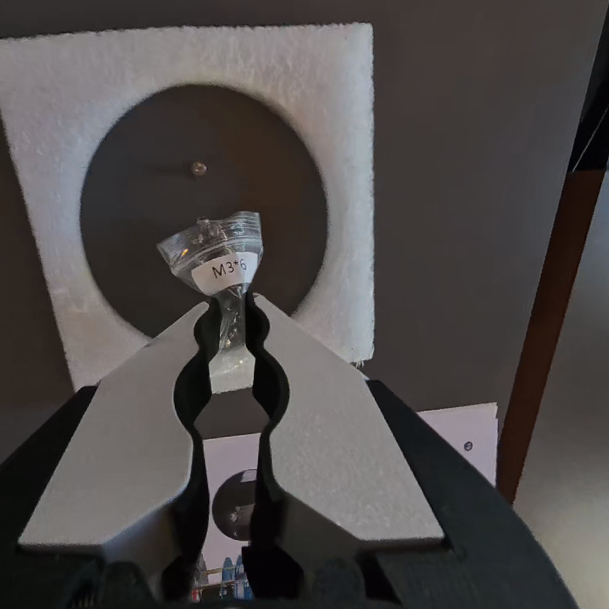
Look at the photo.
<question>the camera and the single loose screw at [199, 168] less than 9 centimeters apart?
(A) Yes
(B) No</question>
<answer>B</answer>
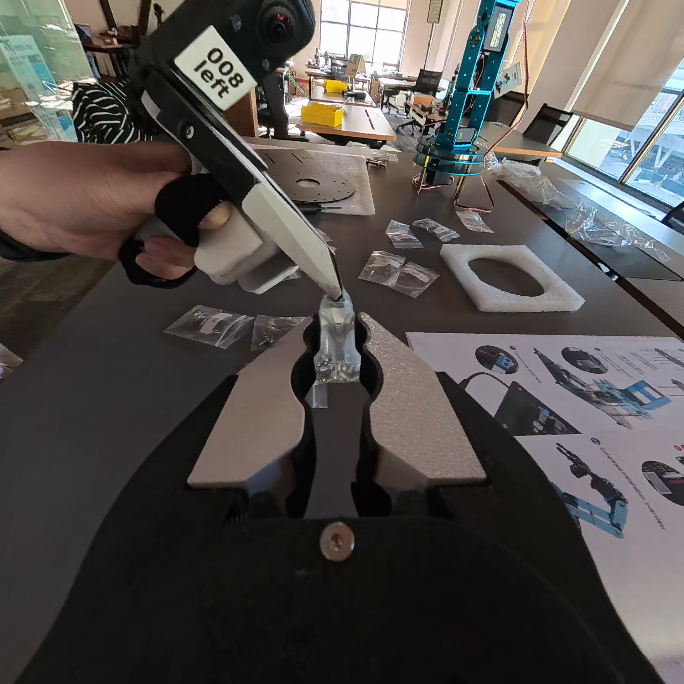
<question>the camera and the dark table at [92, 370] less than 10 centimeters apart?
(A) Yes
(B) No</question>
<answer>B</answer>
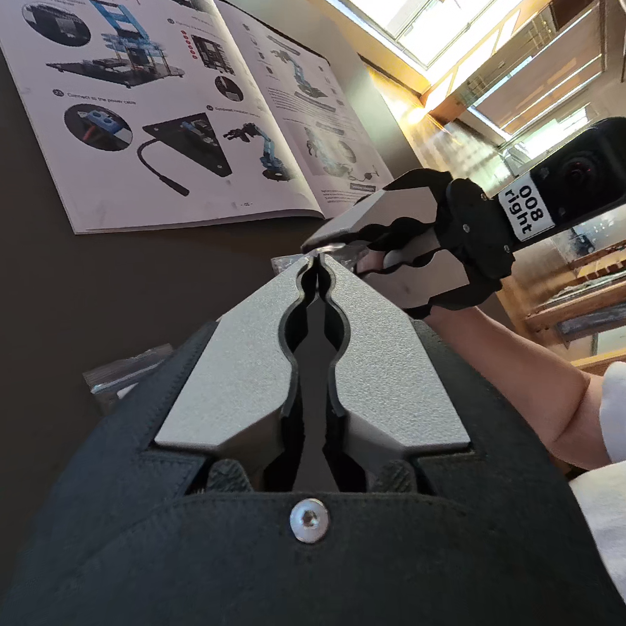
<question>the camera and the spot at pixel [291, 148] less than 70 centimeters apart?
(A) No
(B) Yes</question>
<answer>B</answer>
